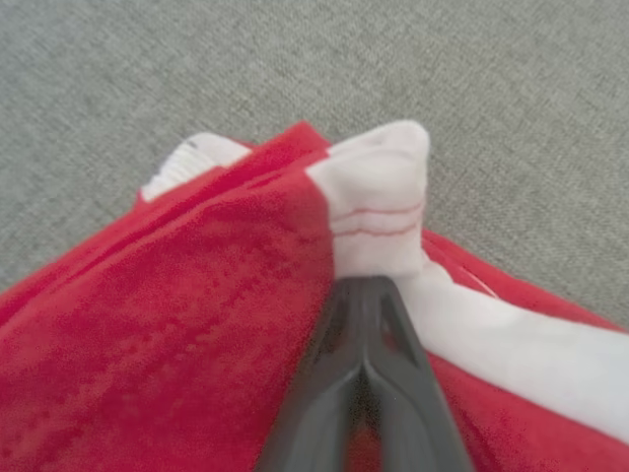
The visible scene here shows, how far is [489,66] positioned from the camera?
4.60 inches

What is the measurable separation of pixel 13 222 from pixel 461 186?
3.74 inches

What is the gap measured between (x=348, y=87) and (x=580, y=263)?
65 millimetres

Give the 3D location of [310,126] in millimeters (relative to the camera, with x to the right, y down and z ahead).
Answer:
(0, -24, 112)

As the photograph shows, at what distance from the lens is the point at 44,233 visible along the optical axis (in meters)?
0.110

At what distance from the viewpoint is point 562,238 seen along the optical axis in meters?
0.102

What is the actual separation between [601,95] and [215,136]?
3.59 inches

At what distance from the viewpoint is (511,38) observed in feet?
0.392

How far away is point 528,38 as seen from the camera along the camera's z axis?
119mm

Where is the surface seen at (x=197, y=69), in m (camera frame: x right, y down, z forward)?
(-0.026, -0.038, 0.119)

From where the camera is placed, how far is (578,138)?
0.110 metres

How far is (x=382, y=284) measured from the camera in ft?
0.325

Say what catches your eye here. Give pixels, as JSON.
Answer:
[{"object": "red cloth", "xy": [38, 402]}]

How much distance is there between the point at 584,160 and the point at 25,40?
5.18 inches

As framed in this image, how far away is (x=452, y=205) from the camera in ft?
0.347
